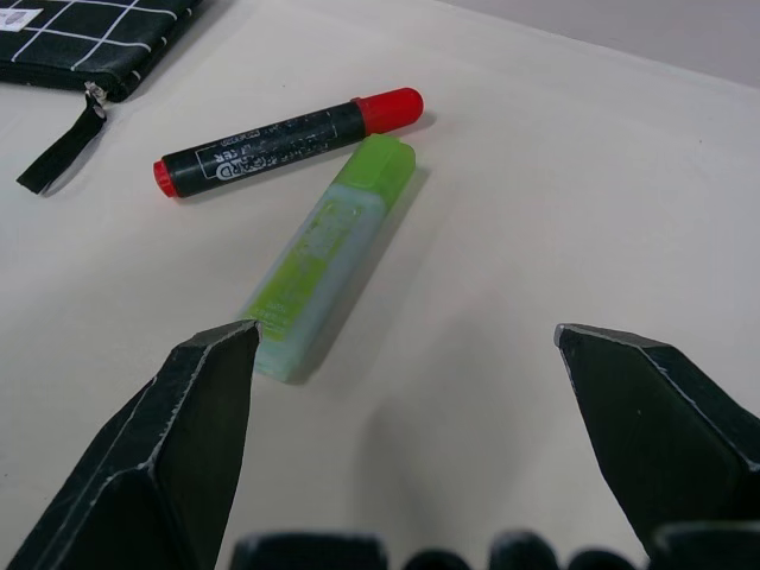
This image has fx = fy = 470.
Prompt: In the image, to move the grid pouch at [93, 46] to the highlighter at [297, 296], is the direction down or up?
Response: down

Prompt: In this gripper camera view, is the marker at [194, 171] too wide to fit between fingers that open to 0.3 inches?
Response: yes

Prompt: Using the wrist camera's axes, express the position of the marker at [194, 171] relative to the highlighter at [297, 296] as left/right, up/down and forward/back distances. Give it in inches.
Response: 1.9 inches to the left, 2.0 inches up and 1.4 inches forward

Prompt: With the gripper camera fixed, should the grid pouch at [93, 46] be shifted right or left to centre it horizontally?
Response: right

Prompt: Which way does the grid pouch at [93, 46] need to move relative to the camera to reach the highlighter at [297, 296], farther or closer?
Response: closer

